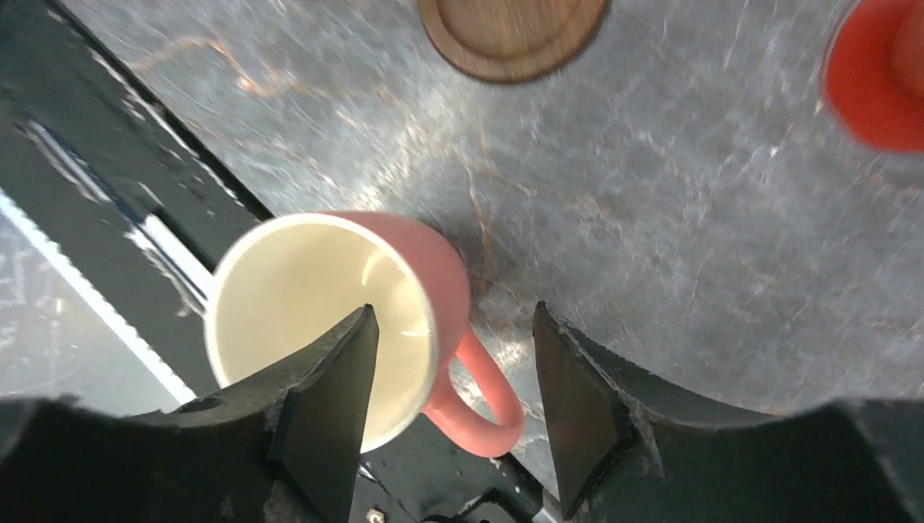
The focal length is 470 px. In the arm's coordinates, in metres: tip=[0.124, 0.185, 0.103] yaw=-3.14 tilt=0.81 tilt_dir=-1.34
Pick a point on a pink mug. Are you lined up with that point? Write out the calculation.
Pink mug: at (354, 269)
Going straight down, the gripper lands at: (498, 276)
Error right in the image ≈ -0.050 m
Error up in the image ≈ 0.009 m
Image right, in the arm's axes = (cos(yaw), sin(yaw)) = (cos(-3.14), sin(-3.14)) = (-1.000, -0.002)
Image up, in the arm's axes = (-sin(yaw), cos(yaw)) = (0.002, -1.000)
Move = error right · image right + error up · image up = -0.050 · (-1.000, -0.002) + 0.009 · (0.002, -1.000) = (0.050, -0.009) m
Target = tip + move = (0.124, 0.185) + (0.050, -0.009) = (0.174, 0.176) m
Length of the move = √(0.050² + (-0.009)²) = 0.051 m
Lined up (within 0.02 m)? 0.051 ≥ 0.02, so no
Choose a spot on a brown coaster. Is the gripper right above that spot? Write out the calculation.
Brown coaster: at (508, 40)
Going straight down, the gripper lands at: (498, 276)
Error right in the image ≈ 0.004 m
Error up in the image ≈ 0.112 m
Image right, in the arm's axes = (cos(yaw), sin(yaw)) = (cos(-3.14), sin(-3.14)) = (-1.000, -0.002)
Image up, in the arm's axes = (-sin(yaw), cos(yaw)) = (0.002, -1.000)
Move = error right · image right + error up · image up = 0.004 · (-1.000, -0.002) + 0.112 · (0.002, -1.000) = (-0.004, -0.112) m
Target = tip + move = (0.124, 0.185) + (-0.004, -0.112) = (0.120, 0.073) m
Length of the move = √((-0.004)² + (-0.112)²) = 0.112 m
Lined up (within 0.02 m)? 0.112 ≥ 0.02, so no
